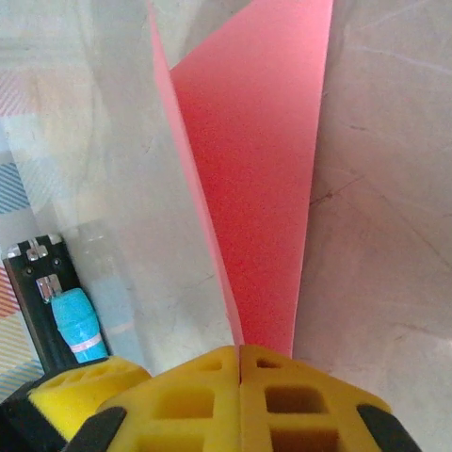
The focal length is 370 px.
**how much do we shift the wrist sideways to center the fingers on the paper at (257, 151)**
right: 0.6 centimetres

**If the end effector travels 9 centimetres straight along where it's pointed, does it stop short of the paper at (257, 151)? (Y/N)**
N

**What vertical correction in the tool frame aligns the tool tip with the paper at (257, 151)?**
up: 4.0 centimetres

